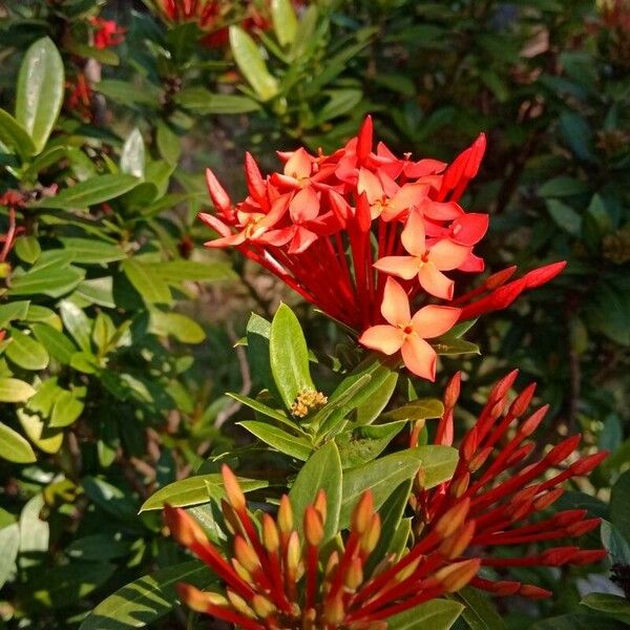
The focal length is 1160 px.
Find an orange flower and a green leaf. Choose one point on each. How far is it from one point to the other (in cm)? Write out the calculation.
Orange flower: at (410, 330), depth ≈ 33.2 cm
Green leaf: at (195, 491), depth ≈ 33.1 cm
Gap across the image ≈ 7.7 cm
Depth gap = 33.2 - 33.1 = 0.1 cm
Distance = √(gap across the image² + depth gap²) = √(7.7² + 0.1²) = 7.7 cm
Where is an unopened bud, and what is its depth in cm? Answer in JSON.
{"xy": [458, 574], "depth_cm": 27.6}
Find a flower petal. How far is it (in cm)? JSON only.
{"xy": [419, 357], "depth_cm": 33.1}
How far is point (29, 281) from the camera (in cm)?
41.8
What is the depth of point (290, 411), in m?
0.351
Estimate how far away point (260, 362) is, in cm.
36.9
